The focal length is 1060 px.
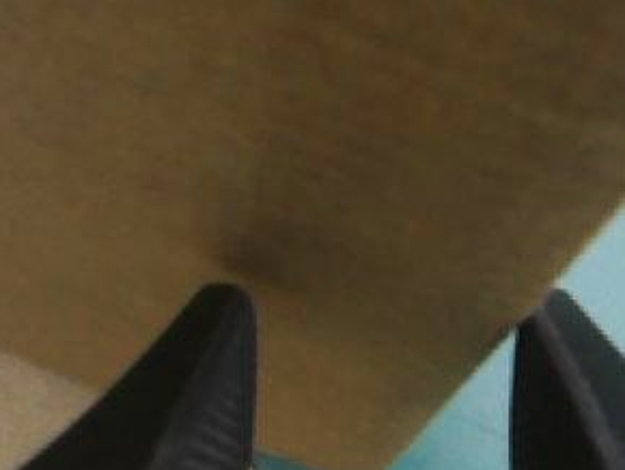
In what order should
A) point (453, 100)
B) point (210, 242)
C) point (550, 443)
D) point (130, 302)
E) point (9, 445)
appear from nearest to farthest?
point (453, 100)
point (550, 443)
point (210, 242)
point (130, 302)
point (9, 445)

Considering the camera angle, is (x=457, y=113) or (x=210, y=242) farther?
(x=210, y=242)

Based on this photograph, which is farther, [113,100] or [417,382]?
[417,382]

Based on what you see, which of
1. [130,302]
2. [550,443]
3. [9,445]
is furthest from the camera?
[9,445]

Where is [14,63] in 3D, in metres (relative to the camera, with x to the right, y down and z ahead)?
(-0.029, -0.017, 0.105)

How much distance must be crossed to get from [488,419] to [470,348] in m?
0.113

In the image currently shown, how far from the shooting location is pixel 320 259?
0.394ft

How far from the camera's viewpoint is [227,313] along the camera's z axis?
4.36 inches

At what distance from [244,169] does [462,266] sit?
0.079 feet

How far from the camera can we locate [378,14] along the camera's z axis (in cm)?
7.6

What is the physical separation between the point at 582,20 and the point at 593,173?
1.9 centimetres

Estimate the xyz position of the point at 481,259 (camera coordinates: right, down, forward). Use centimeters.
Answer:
(1.7, 0.2, 10.5)

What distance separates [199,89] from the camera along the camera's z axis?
95mm

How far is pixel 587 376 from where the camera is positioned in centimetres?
9.8

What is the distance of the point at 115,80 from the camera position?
10.0cm

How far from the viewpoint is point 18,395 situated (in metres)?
0.236

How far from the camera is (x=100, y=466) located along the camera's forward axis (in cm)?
8.5

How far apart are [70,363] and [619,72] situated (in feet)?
0.514

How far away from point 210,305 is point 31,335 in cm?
9.8

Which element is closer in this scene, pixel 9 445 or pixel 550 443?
pixel 550 443

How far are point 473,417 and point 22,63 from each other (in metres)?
0.157

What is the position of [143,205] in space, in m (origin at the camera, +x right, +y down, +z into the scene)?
(-0.019, -0.003, 0.125)

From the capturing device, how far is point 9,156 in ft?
0.416
